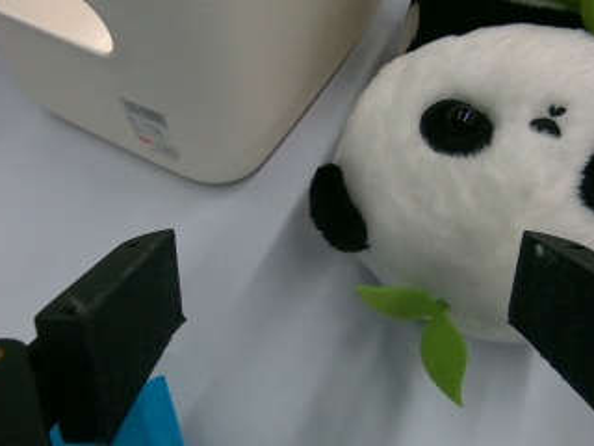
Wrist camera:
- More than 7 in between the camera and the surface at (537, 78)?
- No.
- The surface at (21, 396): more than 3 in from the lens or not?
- No.
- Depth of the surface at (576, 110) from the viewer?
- 4.8 in.
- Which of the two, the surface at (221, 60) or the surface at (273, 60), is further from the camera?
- The surface at (273, 60).
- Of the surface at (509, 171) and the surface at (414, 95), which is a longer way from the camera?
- The surface at (414, 95).
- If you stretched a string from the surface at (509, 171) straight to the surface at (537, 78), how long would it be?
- 1.3 in.
